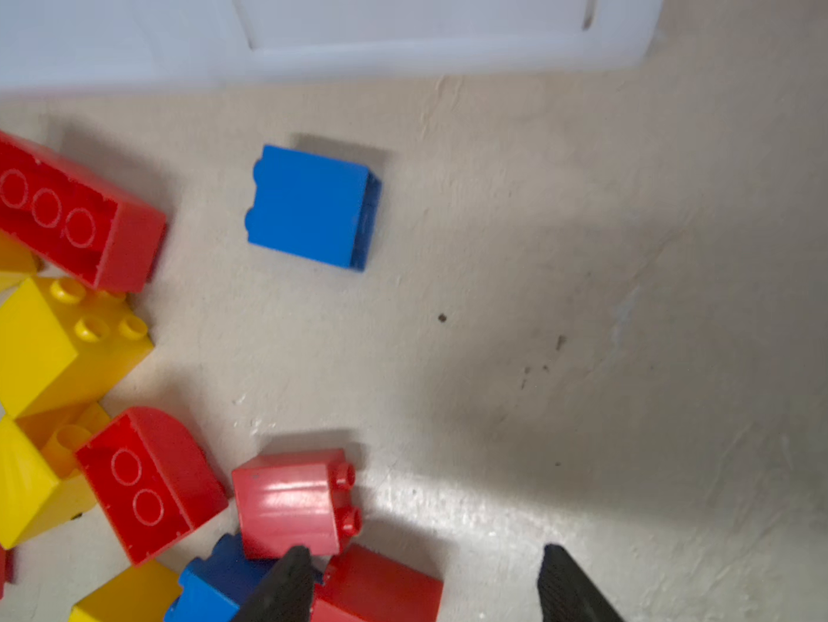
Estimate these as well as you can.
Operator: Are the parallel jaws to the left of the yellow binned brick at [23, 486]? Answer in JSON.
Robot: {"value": false}
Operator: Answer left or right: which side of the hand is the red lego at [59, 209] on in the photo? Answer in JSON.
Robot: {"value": "left"}
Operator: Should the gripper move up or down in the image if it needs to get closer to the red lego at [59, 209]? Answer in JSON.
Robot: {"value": "up"}
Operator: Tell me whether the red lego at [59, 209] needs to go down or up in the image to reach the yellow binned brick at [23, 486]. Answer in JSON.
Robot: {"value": "down"}
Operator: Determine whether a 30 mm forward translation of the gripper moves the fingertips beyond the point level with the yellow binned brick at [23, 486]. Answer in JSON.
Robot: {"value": false}
